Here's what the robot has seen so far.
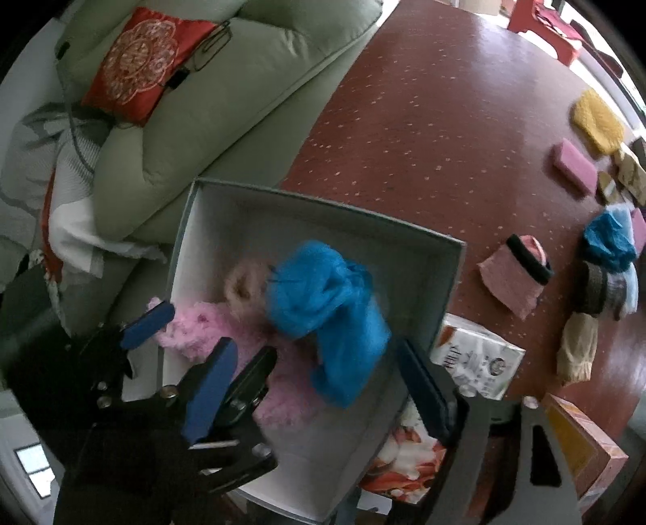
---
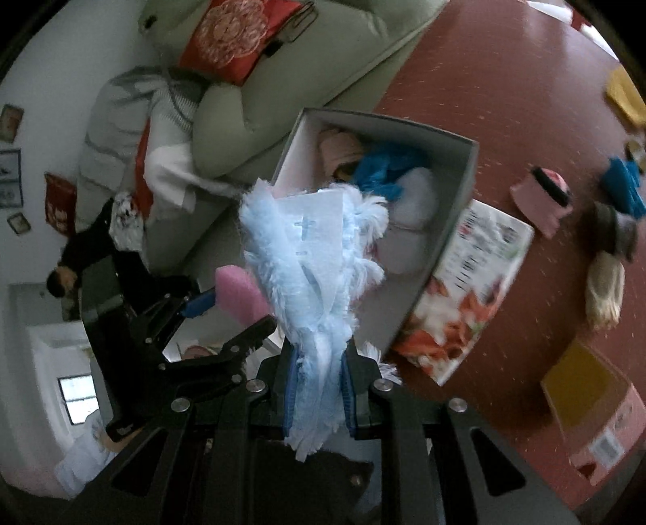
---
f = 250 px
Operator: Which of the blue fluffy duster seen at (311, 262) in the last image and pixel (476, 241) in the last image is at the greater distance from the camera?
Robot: pixel (476, 241) in the last image
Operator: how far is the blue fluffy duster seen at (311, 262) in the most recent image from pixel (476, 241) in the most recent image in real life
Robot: 14.5cm
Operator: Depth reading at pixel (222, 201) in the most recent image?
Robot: 105.9cm
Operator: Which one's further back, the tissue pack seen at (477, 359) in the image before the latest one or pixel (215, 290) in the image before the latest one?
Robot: pixel (215, 290) in the image before the latest one
